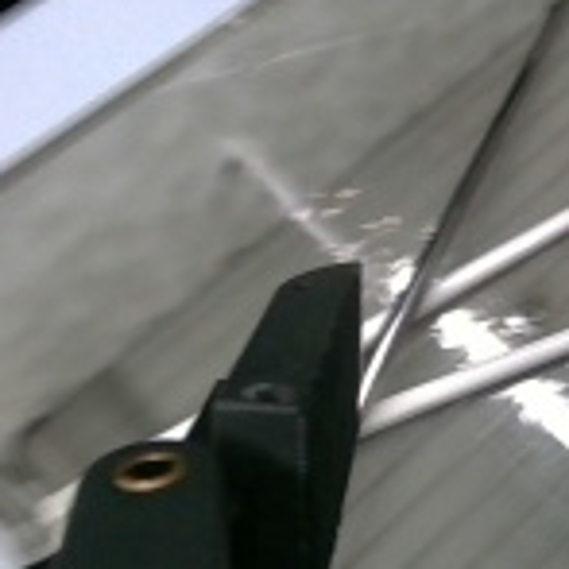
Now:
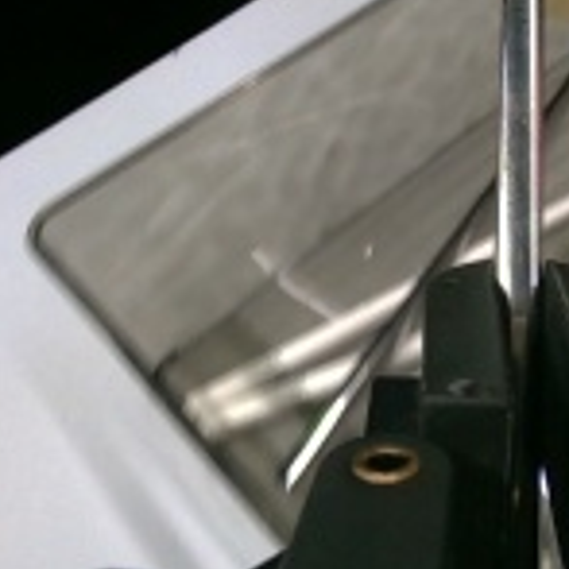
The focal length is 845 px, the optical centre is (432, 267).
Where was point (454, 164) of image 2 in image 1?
[394, 168]
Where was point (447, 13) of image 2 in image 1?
out of view
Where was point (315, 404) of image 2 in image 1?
hidden
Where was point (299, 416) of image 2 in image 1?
hidden
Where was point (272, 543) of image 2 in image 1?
out of view
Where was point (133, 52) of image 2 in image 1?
out of view
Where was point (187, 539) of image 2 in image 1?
out of view
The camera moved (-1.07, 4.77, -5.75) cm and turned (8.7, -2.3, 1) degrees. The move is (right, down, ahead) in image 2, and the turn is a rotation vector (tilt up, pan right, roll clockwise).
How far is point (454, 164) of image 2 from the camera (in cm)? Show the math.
In image 1: (394, 168)
Lens distortion: small
With the camera's turn undone = (394, 168) rotated by (-8.7, 2.3, -1) degrees = (428, 297)
Parallax in y = 297 - 164 = 133 px
Pixels from centre = 297 - 267 = 30 px
Depth = (focal length · move down - pixels from centre · move ahead) / parallax = (845 · 4.77 - 30 · (-5.75)) / 133 = (4030.65 - (-172.5)) / 133 = 4203.15 / 133 = 31.6 cm
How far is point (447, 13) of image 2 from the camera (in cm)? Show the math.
In image 1: out of view, so can't triangulate
Depth by eye ≈ 28.8 cm
